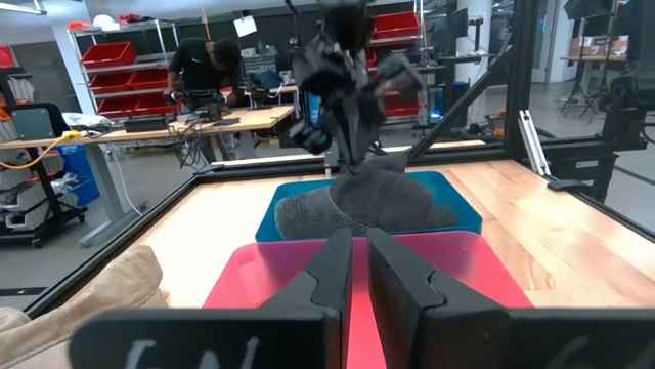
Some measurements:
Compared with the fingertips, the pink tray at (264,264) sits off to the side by 3 in to the left.
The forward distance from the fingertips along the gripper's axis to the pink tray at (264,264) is 8 in.
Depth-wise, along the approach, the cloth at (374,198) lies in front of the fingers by 10 in.
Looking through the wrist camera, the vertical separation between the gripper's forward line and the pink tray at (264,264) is 6 in down.
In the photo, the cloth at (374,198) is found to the right of the gripper.
